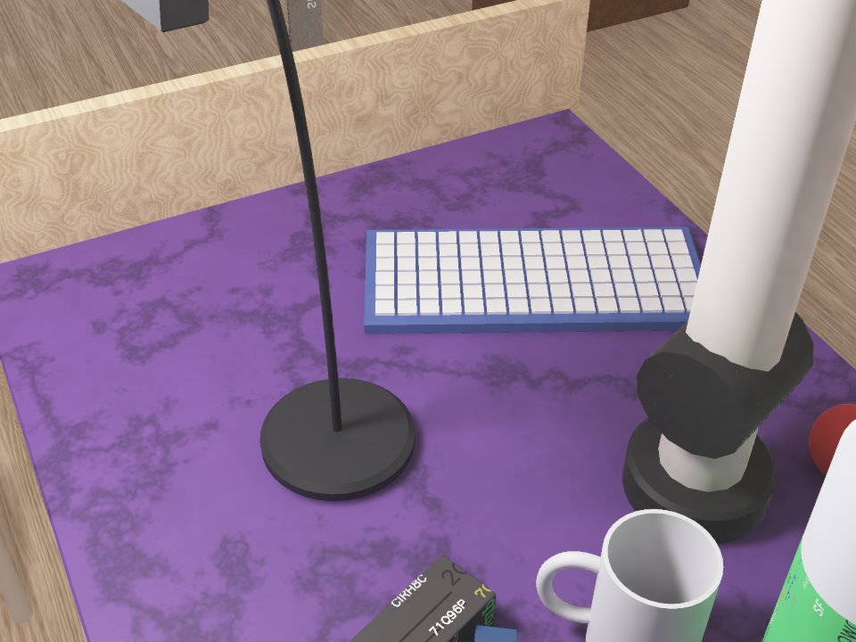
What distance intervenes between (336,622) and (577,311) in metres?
0.348

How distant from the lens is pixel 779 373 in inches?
28.13

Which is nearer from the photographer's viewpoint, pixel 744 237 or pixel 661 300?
pixel 744 237

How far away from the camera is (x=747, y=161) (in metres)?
0.611

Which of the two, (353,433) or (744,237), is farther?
(353,433)

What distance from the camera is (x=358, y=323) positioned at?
959mm

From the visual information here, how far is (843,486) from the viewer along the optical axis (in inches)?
21.20

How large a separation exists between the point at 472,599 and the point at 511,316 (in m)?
0.298

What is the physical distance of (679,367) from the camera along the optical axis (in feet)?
2.326

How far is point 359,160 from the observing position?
3.707 feet

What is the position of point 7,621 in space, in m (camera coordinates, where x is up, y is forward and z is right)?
(-0.425, 1.576, -0.594)

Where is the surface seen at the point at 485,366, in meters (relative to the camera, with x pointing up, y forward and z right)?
(-0.038, 0.921, 0.047)

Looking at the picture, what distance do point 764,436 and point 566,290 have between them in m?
0.209

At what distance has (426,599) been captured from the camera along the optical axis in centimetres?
71.3

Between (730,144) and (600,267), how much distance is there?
37.0 cm

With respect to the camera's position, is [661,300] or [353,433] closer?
[353,433]

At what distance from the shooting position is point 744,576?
771 mm

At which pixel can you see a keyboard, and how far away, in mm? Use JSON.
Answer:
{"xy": [529, 280], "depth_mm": 976}
